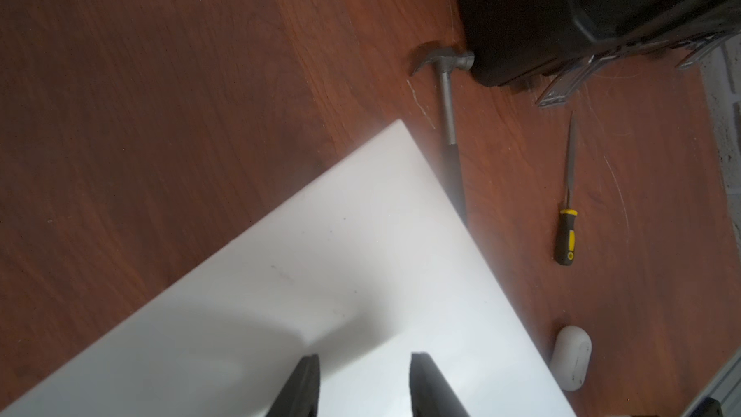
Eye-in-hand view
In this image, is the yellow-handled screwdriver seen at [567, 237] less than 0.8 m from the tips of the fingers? yes
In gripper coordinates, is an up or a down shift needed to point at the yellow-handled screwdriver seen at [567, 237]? down
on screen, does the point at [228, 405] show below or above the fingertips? below
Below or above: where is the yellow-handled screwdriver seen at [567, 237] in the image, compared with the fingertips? above
